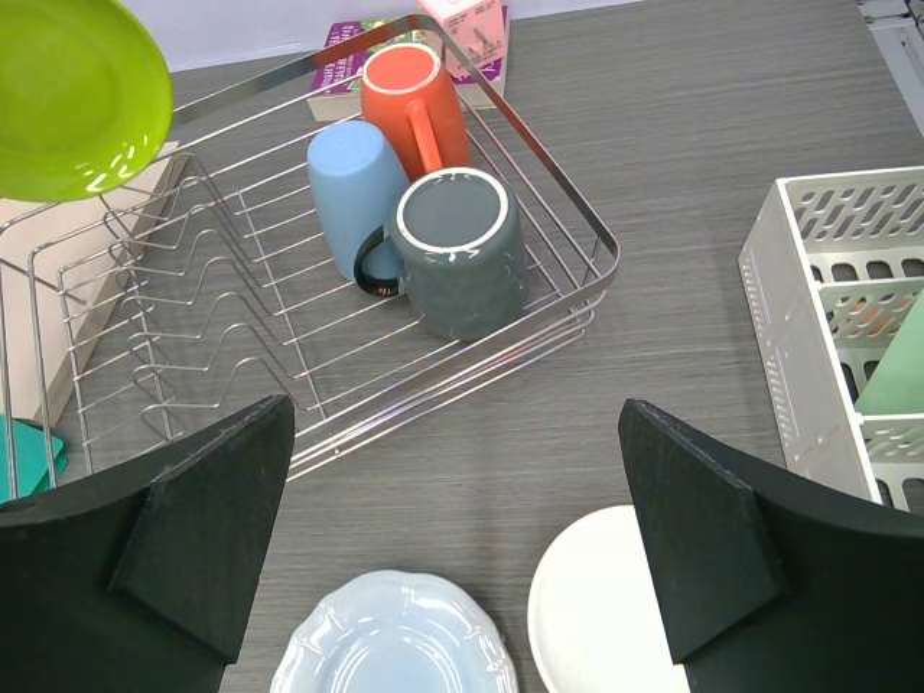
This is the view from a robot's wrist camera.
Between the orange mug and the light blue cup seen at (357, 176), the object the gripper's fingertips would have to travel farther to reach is the orange mug.
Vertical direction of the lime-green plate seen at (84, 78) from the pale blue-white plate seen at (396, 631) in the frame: up
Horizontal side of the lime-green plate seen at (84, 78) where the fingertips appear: right
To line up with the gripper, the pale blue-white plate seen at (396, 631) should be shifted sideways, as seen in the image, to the right.
